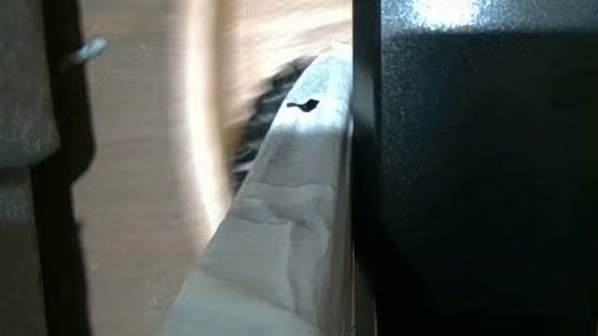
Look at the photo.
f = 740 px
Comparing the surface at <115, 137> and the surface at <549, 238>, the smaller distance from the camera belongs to the surface at <549, 238>.
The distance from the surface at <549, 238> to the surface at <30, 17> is 73cm.
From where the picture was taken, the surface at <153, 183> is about 88cm away.
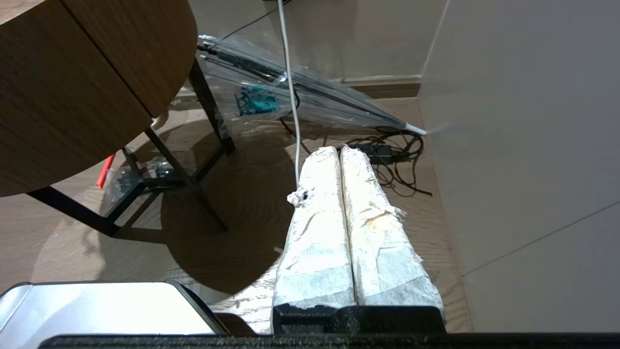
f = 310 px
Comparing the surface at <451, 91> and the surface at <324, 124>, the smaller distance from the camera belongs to the surface at <451, 91>.
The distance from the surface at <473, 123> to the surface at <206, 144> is 69cm.
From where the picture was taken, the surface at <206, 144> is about 90cm away.
